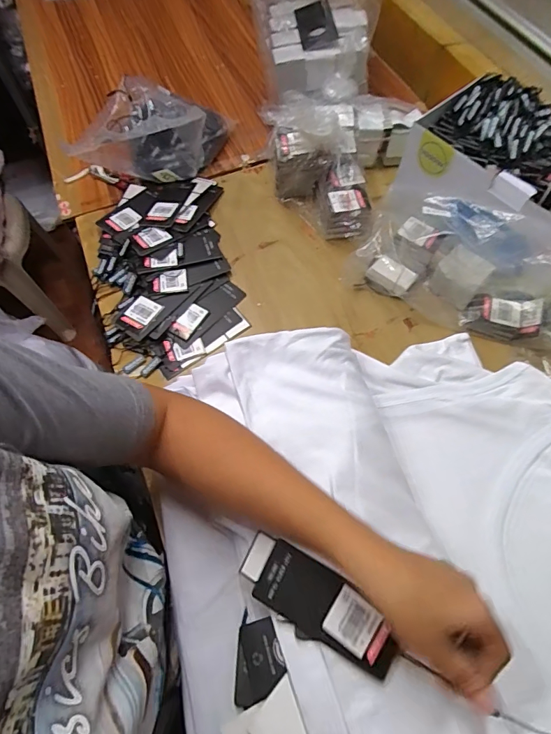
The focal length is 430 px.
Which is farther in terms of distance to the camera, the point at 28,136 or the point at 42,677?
the point at 28,136

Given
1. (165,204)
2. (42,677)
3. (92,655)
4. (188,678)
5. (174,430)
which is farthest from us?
(165,204)

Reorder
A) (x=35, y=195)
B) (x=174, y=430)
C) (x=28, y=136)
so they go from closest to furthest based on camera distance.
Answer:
(x=174, y=430)
(x=28, y=136)
(x=35, y=195)

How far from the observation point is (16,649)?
187 mm

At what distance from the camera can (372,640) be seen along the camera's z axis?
0.323 m

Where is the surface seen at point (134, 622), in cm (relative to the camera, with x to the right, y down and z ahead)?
(-9.7, 17.5, 30.0)

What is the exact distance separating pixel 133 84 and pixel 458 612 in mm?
630

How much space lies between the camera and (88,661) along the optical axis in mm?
240

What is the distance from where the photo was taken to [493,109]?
0.482 m

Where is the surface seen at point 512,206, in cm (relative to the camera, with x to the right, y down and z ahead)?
(24.7, -16.9, 45.8)

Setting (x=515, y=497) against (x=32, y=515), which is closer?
(x=32, y=515)

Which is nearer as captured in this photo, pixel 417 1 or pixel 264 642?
pixel 264 642

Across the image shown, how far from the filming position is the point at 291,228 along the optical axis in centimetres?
59.0

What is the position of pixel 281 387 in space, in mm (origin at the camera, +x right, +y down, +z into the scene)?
(5, 19, 412)

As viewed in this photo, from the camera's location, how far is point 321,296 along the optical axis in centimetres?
54.9

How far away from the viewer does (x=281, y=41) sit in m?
0.568

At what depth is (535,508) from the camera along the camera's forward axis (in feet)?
1.458

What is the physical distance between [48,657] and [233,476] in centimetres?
15.3

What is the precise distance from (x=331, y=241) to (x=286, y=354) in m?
0.232

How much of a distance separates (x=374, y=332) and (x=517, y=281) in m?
0.160

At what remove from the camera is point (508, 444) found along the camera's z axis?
0.464 meters

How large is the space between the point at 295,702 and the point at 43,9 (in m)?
1.234

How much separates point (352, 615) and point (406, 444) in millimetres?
189
